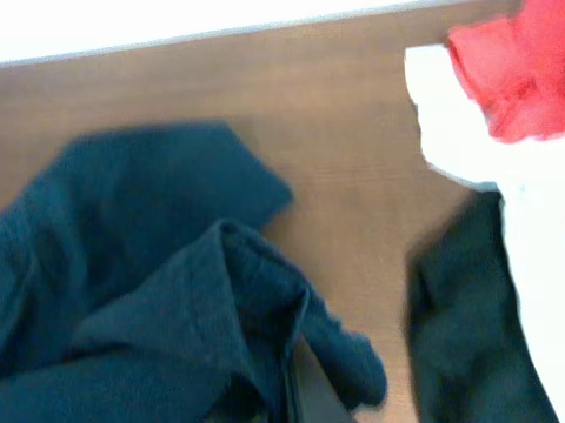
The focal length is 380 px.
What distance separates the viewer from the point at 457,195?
36.5 cm

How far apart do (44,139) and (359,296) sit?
1.530 ft

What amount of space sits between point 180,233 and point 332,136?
19.5cm

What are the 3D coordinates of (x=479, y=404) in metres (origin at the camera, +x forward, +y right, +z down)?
(0.273, 0.141, 0.139)

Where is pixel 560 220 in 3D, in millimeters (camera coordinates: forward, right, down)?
(315, 229, 7)

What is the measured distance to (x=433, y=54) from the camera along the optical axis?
42.4cm

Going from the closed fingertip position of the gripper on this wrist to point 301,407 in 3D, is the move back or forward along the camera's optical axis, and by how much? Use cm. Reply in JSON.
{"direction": "back", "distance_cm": 3.7}

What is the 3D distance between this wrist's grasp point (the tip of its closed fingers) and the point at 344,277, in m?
0.272

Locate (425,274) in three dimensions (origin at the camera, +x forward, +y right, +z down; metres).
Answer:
(0.325, 0.121, 0.053)

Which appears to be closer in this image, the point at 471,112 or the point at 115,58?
the point at 471,112

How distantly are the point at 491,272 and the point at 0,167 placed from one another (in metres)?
0.604

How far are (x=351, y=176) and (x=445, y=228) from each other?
10.4 cm

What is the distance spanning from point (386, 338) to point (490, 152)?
0.199 metres

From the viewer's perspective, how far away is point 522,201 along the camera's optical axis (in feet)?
1.087

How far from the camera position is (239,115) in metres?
0.458

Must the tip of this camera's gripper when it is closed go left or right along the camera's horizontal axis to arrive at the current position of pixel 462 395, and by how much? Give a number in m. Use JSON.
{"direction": "right", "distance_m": 0.136}

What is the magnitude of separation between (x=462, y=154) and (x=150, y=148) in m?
0.348

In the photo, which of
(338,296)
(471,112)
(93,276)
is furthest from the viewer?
(93,276)

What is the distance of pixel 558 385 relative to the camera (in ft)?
0.870

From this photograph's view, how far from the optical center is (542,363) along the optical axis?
27.3cm

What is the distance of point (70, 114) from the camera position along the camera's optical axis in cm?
52.3

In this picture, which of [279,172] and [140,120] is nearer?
[279,172]

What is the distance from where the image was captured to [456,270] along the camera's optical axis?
0.321 meters

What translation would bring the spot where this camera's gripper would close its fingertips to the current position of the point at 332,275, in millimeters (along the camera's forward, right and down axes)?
(267, 49, 26)

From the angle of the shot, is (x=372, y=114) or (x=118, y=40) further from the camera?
(x=118, y=40)

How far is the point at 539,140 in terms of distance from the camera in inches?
13.65

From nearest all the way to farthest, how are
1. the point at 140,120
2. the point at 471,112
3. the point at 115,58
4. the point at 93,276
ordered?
the point at 471,112, the point at 93,276, the point at 140,120, the point at 115,58
